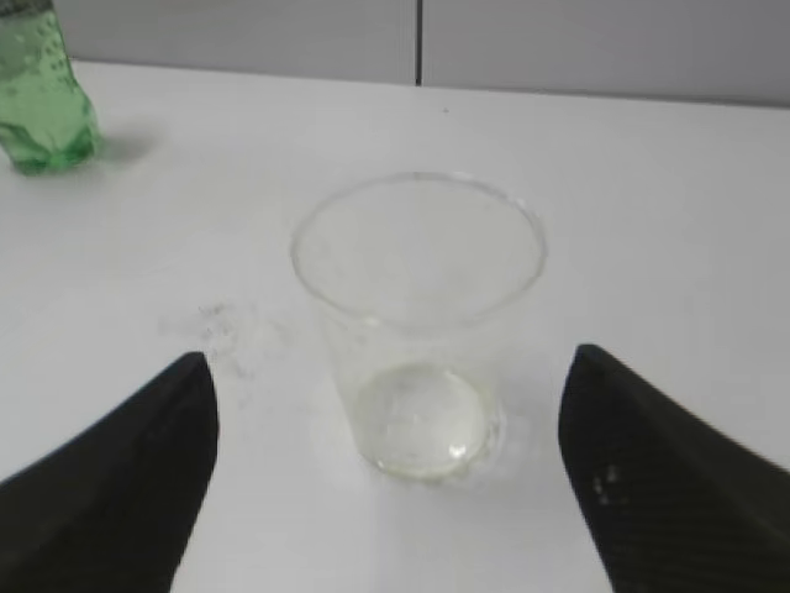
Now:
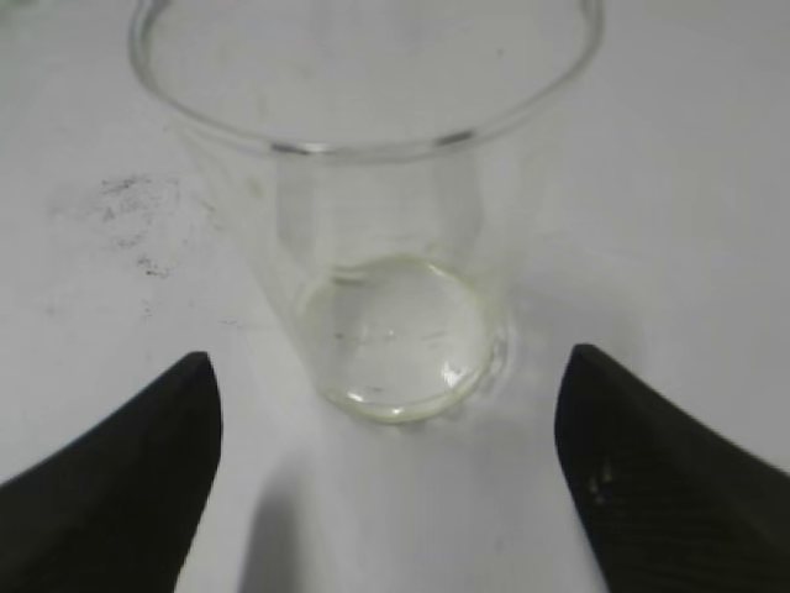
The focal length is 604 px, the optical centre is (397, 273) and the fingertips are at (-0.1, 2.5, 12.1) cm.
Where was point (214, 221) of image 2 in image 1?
[283, 337]
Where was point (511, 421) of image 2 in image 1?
[503, 479]
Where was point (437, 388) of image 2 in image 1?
[450, 457]
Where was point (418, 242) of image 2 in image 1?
[439, 357]
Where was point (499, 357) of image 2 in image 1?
[493, 435]
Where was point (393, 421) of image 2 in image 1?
[420, 478]
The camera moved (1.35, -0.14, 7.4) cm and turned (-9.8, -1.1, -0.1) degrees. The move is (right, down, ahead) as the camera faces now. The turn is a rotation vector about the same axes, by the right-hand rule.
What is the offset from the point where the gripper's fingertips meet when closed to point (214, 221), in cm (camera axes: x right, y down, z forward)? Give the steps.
Match in image 1: (283, 337)
Lens distortion: small
Corrected for the turn = (283, 337) rotated by (9.8, 1.1, 0.1) degrees = (295, 233)
Disparity in x = 295 − 214 = 81 px
Pixels from centre = 295 − 397 = -102 px
Depth = (focal length × move right − pixels from centre × move ahead) ÷ disparity = (604 × 1.35 − (-102) × 7.4) ÷ 81 = (815.4 − (-754.8)) ÷ 81 = 1570.2 ÷ 81 = 19.4 cm
Right of the camera = (x − centre x) × depth ÷ focal length = (214 − 397) × 19.4 ÷ 604 = -5.9 cm
Down from the camera = (y − centre y) × depth ÷ focal length = (221 − 273) × 19.4 ÷ 604 = -1.7 cm
Offset = (right, down, depth) − fingertips = (-5.9, -1.7, 19.4) − (-0.1, 2.5, 12.1) = (-5.8, -4.2, 7.3) cm
Would the fingertips close on that exact spot? no
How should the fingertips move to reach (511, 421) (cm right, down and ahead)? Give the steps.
Match in image 1: (503, 479)
Lens distortion: small
Corrected for the turn = (503, 479) rotated by (9.8, 1.1, 0.1) degrees = (510, 370)
Disparity in y = 370 − 421 = -51 px
Pixels from centre = 370 − 273 = 97 px
Depth = (focal length × move down − pixels from centre × move ahead) ÷ disparity = (604 × (-0.14) − 97 × 7.4) ÷ (-51) = (-84.56 − 717.8) ÷ (-51) = -802.36 ÷ (-51) = 15.7 cm
Right of the camera = (x − centre x) × depth ÷ focal length = (511 − 397) × 15.7 ÷ 604 = 3.0 cm
Down from the camera = (y − centre y) × depth ÷ focal length = (421 − 273) × 15.7 ÷ 604 = 3.8 cm
Offset = (right, down, depth) − fingertips = (3.0, 3.8, 15.7) − (-0.1, 2.5, 12.1) = (3.1, 1.3, 3.6) cm
Would the fingertips close on that exact spot? no
